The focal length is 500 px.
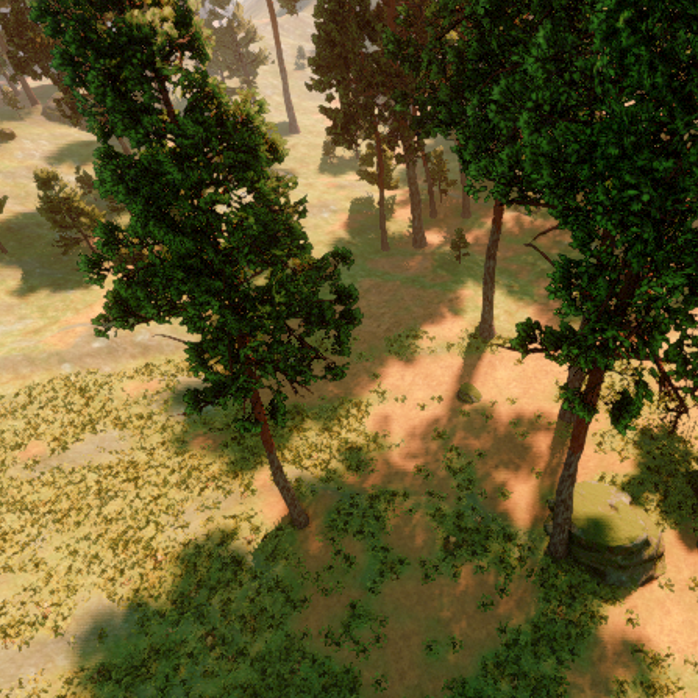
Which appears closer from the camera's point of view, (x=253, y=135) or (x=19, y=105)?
(x=253, y=135)

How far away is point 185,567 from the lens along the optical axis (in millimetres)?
25503

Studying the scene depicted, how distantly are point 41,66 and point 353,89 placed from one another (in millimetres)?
30251

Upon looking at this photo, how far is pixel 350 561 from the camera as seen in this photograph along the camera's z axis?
84.1 feet

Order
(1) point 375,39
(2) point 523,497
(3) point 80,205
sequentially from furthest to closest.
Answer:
1. (3) point 80,205
2. (1) point 375,39
3. (2) point 523,497

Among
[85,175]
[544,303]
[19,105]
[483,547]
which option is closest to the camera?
[483,547]

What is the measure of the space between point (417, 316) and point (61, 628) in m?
29.3

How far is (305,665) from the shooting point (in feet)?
73.7

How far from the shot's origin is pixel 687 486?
2592cm

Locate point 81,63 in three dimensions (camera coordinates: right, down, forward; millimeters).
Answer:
(-6126, -6662, 12676)

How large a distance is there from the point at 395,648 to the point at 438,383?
1741 centimetres

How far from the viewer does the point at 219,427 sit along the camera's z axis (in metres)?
33.1

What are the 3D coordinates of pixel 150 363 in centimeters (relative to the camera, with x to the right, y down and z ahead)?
(-1384, 109, 3760)

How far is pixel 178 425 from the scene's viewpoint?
33.2 meters

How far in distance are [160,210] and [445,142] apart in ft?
209

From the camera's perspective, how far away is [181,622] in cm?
2368

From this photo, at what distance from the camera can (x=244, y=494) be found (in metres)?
29.1

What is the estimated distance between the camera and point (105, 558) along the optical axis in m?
25.9

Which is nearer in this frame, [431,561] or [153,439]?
[431,561]

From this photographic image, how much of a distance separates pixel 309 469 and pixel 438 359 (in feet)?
41.9

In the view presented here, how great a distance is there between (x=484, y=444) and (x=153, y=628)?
19.9 metres

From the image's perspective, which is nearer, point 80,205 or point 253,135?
point 253,135

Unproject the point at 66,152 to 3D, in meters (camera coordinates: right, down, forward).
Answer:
(-32.42, -22.86, 63.28)
